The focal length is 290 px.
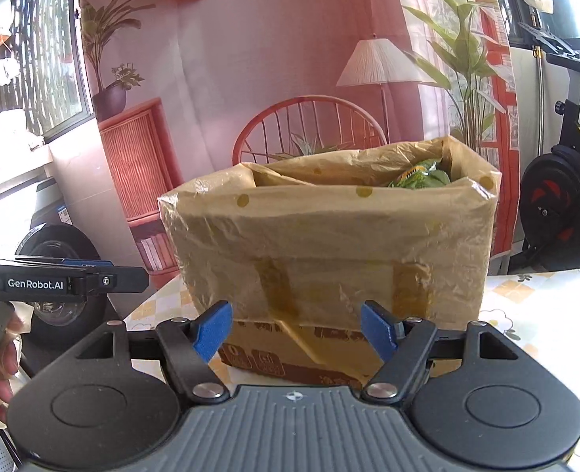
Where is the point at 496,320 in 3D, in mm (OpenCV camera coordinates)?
(269, 111, 306)

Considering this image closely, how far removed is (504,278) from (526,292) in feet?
0.168

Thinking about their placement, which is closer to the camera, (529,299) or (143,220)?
(529,299)

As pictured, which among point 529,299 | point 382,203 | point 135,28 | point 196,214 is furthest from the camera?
point 135,28

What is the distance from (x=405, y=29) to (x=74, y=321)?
4.609 feet

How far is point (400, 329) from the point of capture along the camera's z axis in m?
0.089

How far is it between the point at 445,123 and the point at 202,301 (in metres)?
0.733

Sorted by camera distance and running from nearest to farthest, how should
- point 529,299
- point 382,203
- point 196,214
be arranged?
1. point 382,203
2. point 196,214
3. point 529,299

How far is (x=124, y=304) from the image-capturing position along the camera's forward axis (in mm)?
1205

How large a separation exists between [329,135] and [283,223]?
52.9 centimetres

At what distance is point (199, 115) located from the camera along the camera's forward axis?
62.8 cm

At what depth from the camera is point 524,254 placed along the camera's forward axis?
98.3 centimetres

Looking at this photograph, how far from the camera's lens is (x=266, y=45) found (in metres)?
0.574

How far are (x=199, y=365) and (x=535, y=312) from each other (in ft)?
1.397

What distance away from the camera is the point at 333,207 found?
0.623 ft

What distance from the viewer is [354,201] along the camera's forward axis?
0.182 meters

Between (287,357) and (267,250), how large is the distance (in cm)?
12.9

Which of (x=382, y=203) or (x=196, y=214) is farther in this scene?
(x=196, y=214)

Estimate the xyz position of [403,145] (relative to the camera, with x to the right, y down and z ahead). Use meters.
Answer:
(0.137, -0.110, 0.329)

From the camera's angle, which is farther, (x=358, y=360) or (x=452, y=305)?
(x=358, y=360)

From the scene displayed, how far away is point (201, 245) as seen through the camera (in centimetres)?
26.0

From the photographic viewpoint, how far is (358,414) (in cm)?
5.0

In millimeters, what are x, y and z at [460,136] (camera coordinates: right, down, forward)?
(471, -276, 691)
